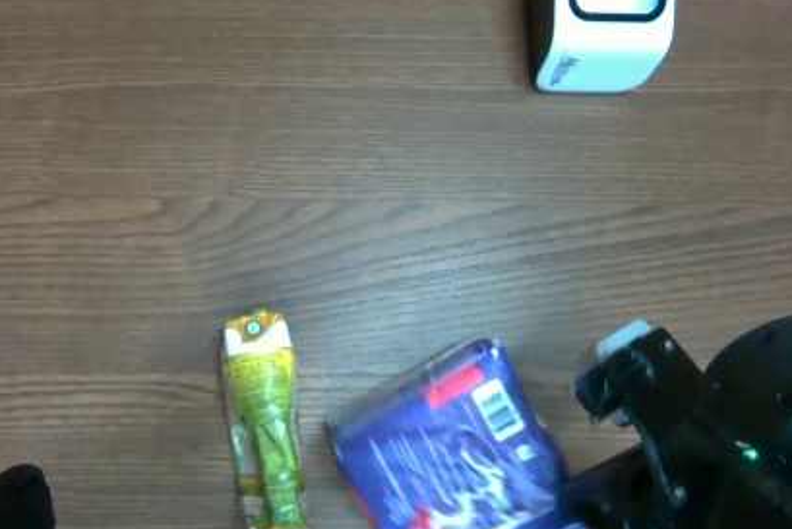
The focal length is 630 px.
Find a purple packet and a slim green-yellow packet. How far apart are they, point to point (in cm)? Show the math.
Purple packet: pixel (452, 464), depth ~ 37.4 cm
Slim green-yellow packet: pixel (258, 353), depth ~ 37.8 cm
Gap across the image ~ 13.3 cm
Depth gap = 37.8 - 37.4 = 0.4 cm
Distance = sqrt(gap across the image**2 + depth gap**2) = sqrt(13.3**2 + 0.4**2) = 13.3 cm
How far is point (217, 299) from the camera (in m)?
0.438
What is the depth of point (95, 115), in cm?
45.4
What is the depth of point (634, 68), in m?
0.462
